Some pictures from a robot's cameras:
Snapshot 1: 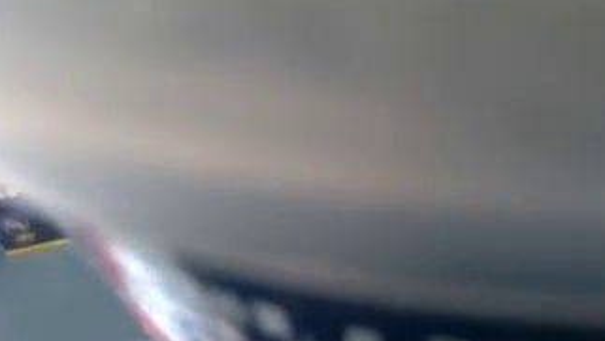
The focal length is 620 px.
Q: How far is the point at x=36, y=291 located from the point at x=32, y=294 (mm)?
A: 3
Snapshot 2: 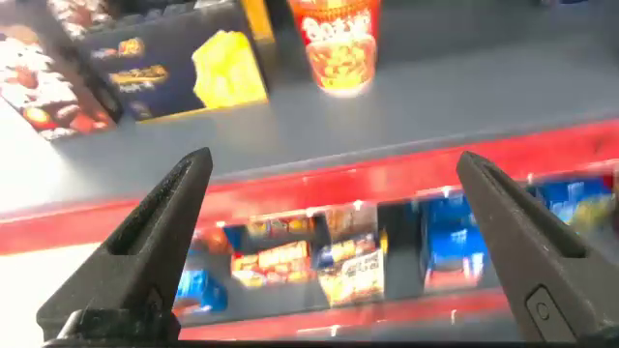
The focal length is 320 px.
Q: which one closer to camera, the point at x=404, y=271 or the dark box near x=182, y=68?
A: dark box near x=182, y=68
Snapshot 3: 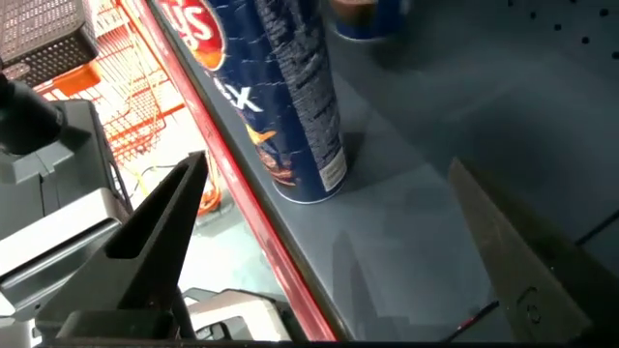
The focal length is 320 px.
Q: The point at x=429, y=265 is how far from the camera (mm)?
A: 225
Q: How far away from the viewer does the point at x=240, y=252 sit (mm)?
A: 1160
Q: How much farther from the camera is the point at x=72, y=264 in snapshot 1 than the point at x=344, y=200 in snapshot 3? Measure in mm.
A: 140
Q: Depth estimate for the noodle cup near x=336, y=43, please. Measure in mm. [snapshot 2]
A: 287
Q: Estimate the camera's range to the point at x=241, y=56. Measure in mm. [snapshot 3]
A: 135
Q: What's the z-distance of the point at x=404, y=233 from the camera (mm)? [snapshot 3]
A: 239
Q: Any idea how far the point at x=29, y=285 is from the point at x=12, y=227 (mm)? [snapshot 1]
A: 41
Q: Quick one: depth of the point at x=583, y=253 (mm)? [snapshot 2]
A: 78
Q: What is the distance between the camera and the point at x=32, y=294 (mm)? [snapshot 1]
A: 385
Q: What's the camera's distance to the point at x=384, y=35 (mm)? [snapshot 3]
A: 338
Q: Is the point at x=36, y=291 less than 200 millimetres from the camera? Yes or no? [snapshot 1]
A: No
